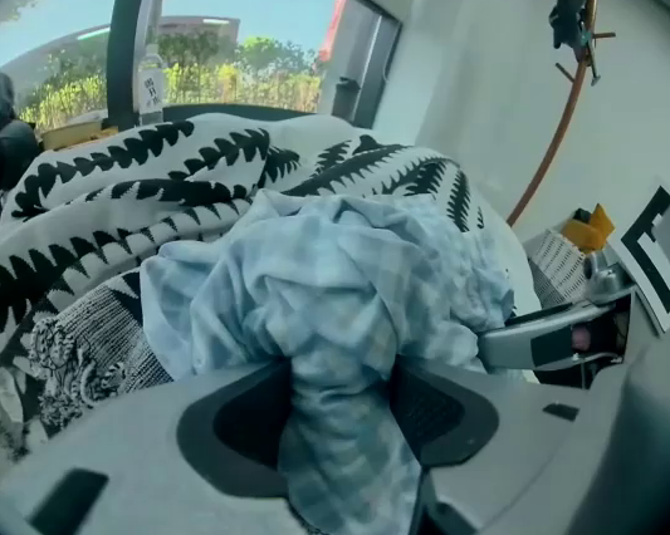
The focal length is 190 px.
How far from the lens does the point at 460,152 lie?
2.864 feet

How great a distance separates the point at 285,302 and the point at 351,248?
36 mm

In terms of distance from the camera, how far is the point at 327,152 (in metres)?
0.28

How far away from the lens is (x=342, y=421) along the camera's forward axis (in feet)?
0.24

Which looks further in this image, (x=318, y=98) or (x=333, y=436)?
(x=318, y=98)

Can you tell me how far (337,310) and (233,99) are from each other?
0.76 m

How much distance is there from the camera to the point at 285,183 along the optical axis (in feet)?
0.67

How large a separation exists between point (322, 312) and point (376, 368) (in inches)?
1.35

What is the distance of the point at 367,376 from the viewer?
77mm

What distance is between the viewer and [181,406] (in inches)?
1.56

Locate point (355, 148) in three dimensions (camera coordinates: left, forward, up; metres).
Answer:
(-0.033, 0.283, 0.197)

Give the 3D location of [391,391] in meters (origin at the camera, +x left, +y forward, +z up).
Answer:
(-0.028, 0.082, -0.061)

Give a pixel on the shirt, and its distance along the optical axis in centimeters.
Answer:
[341, 280], 7.7 centimeters

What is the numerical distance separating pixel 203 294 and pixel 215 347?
0.02 m

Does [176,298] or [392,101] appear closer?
[176,298]

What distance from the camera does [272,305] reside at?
0.255ft

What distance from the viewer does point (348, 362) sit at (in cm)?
7.5

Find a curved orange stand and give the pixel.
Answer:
(575, 79)

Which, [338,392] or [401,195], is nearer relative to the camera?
[338,392]

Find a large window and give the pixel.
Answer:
(241, 55)
